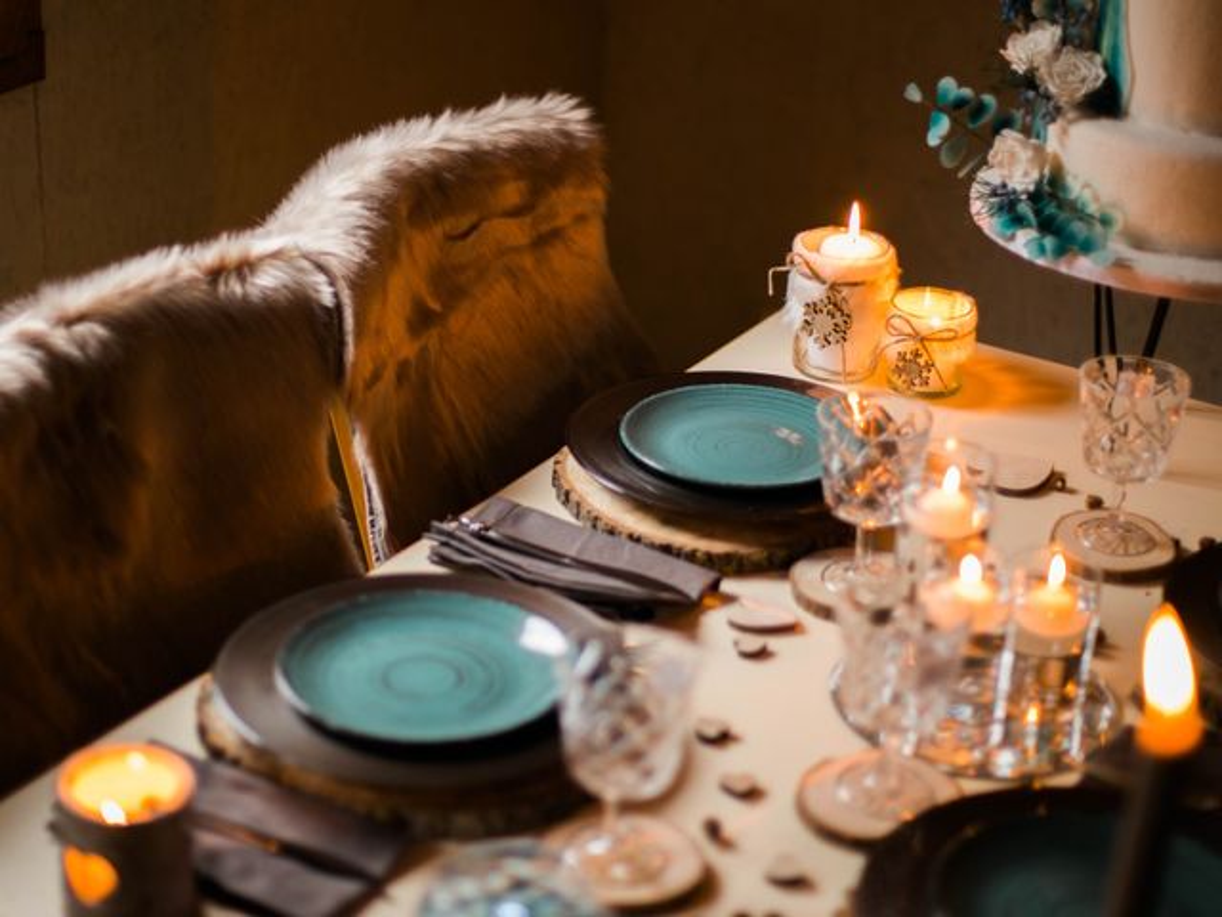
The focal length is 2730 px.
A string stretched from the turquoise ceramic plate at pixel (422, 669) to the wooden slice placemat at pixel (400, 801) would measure 0.17 m.
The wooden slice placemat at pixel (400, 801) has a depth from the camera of 1.90 m.
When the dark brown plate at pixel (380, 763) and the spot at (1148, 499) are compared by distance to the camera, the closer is the dark brown plate at pixel (380, 763).
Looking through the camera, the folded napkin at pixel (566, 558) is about 2.24 m away.
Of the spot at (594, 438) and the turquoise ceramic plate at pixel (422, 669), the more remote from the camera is the spot at (594, 438).
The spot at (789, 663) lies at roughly 2.13 m from the camera.
